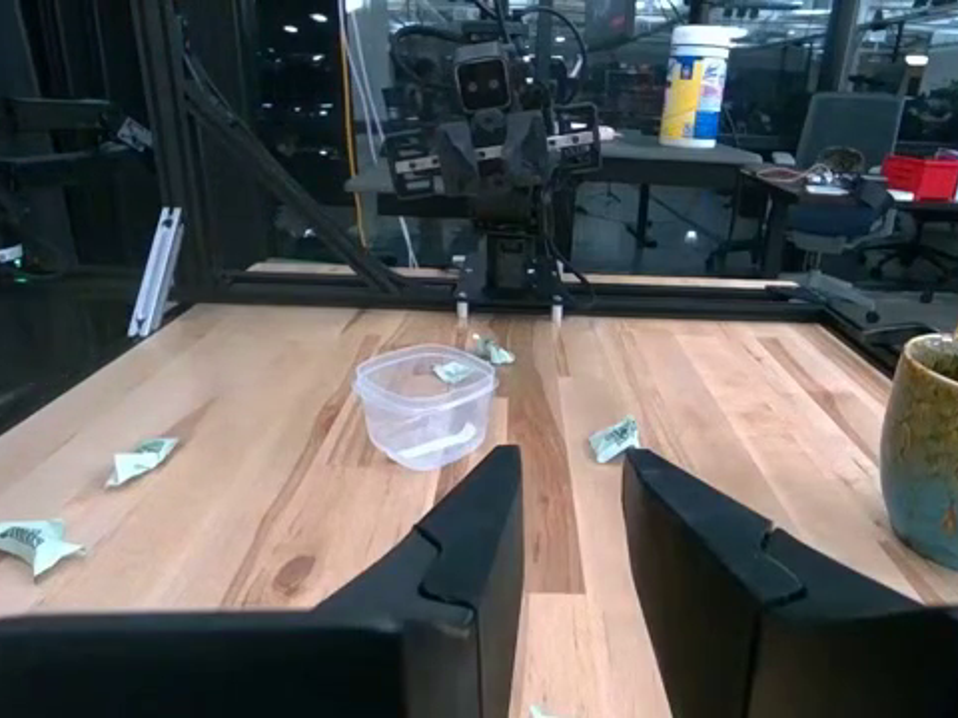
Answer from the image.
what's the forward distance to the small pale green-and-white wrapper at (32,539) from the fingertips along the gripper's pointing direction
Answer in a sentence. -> Depth-wise, along the approach, the small pale green-and-white wrapper at (32,539) lies in front of the fingers by 190 millimetres.
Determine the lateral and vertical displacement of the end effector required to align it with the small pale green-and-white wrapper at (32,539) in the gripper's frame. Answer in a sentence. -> The planar move that aligns the end effector with the small pale green-and-white wrapper at (32,539) is 271 millimetres to the left and 153 millimetres down.
